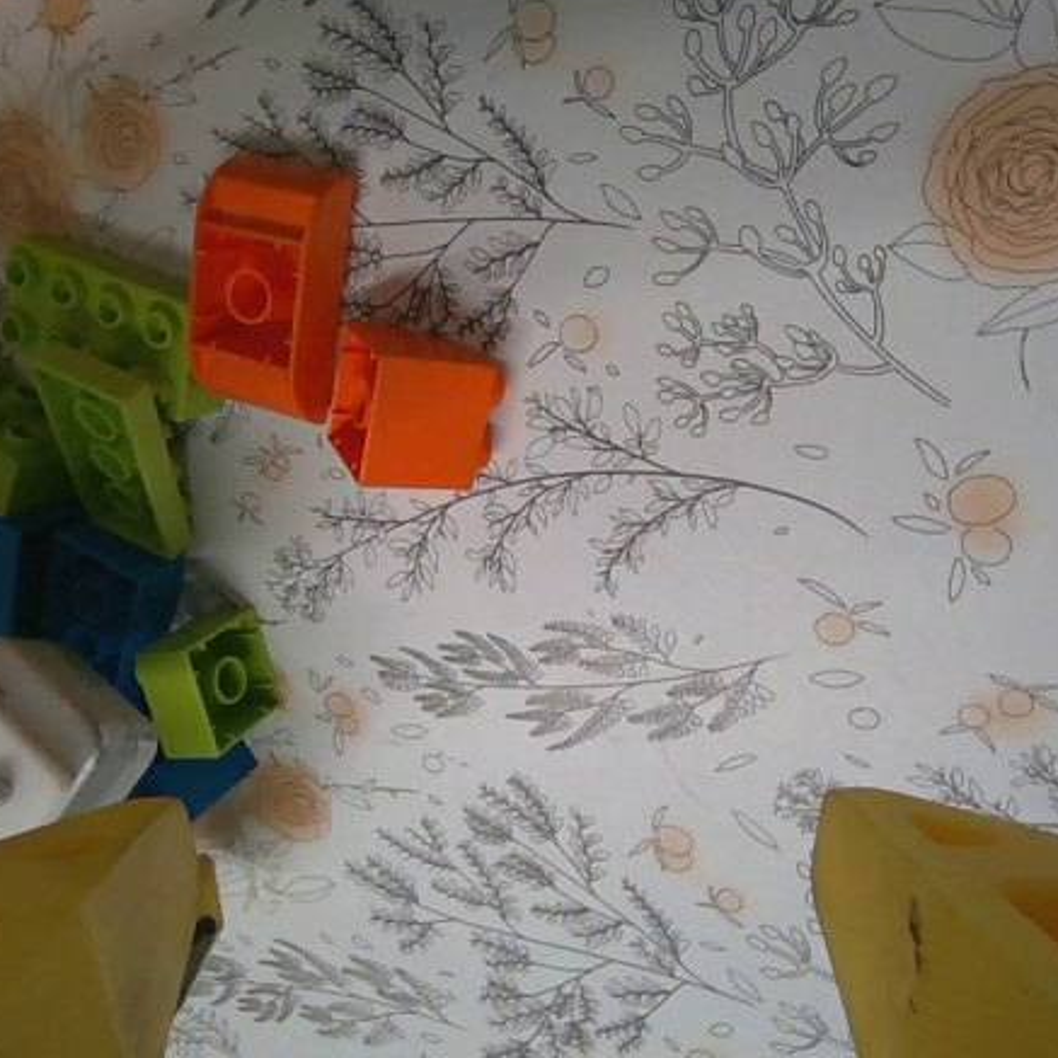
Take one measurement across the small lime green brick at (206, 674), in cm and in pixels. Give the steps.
Actual size ~ 3.5 cm
Edges: (190, 626), (232, 747)
Size in pixels = sqrt((232 - 190)**2 + (747 - 626)**2) = 128 px
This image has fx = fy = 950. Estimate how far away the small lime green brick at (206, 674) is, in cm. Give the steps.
Distance = focal length * actual size / size in pixels = 950 * 3.5 / 128 = 26.0 cm
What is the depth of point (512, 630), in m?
0.247
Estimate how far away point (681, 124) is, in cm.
20.1
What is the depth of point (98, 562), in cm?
27.2
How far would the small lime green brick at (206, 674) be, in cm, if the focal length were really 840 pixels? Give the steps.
Distance = focal length * actual size / size in pixels = 840 * 3.5 / 128 = 23.0 cm
